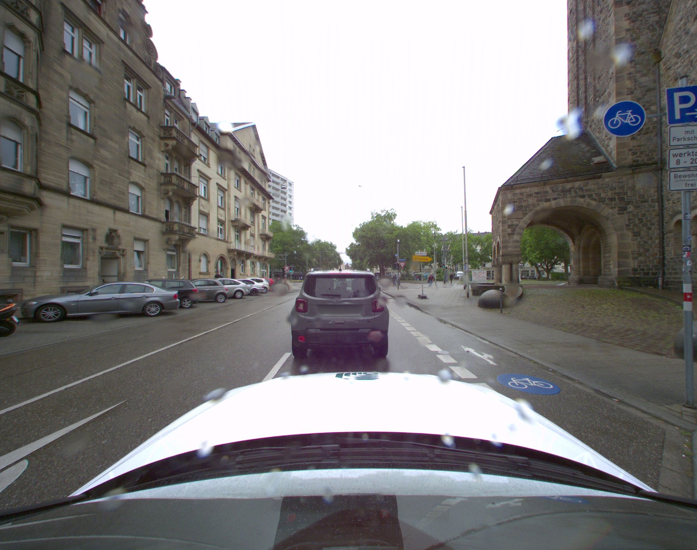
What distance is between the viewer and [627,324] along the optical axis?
6.95 m

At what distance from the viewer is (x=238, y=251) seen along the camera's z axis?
104 feet

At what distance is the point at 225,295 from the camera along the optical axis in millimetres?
16967

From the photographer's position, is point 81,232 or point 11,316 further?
point 81,232

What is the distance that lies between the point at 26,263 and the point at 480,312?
19731 millimetres

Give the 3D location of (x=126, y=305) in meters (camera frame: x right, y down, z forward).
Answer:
(-8.91, 1.23, 10.23)

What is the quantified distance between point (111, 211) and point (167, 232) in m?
4.30

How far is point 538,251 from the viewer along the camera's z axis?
57.0 m

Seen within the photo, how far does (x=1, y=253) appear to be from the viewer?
35.0ft

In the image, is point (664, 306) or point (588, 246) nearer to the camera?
point (664, 306)

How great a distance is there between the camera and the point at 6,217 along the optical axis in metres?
10.6

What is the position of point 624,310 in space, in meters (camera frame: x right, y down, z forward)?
(9.13, 1.22, 8.79)

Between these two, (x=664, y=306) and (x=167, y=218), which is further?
(x=167, y=218)

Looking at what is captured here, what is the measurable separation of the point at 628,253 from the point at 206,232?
3212 cm

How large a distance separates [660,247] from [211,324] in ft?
69.0

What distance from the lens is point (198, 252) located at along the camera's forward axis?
24.5 metres

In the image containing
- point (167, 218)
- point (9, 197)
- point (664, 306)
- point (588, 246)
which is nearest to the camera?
point (664, 306)

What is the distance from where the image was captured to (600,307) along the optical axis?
30.5 feet

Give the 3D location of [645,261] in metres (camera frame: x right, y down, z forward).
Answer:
(15.16, -0.61, 13.53)

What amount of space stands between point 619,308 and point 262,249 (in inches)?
1677

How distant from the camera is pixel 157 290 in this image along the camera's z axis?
433 inches

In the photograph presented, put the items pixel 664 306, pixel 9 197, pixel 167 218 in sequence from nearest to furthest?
1. pixel 664 306
2. pixel 9 197
3. pixel 167 218

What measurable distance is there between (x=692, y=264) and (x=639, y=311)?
6.94 meters
